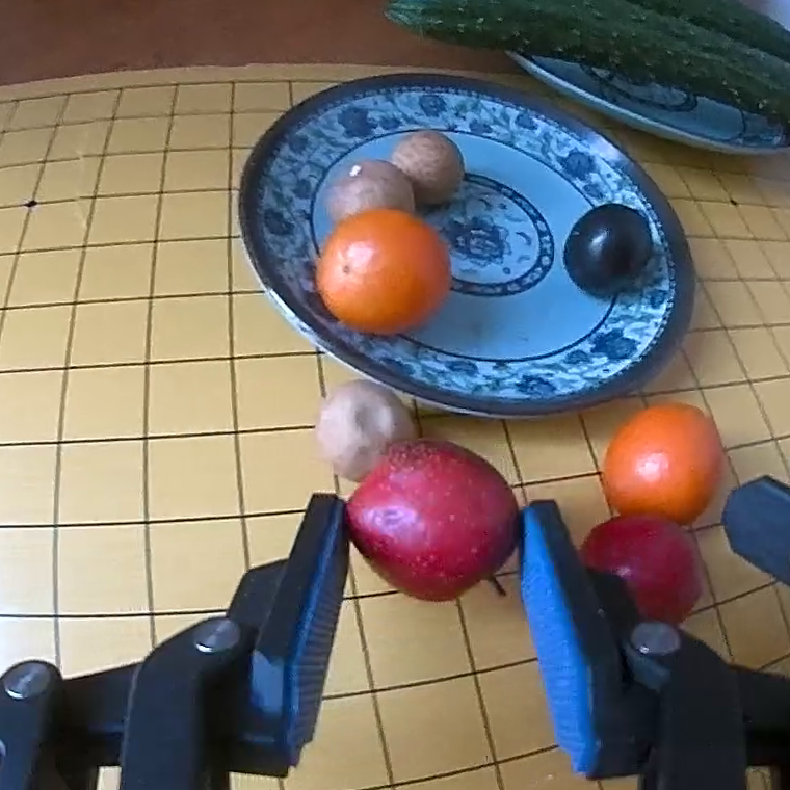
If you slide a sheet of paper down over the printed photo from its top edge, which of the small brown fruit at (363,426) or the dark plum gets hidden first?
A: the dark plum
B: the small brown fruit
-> A
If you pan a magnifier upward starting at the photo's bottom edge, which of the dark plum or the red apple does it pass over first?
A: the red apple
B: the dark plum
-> A
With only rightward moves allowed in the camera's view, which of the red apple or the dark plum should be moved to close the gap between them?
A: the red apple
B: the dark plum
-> A
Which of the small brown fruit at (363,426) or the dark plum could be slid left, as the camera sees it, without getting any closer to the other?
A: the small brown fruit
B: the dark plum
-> A
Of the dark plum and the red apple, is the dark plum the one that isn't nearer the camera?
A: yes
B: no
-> A
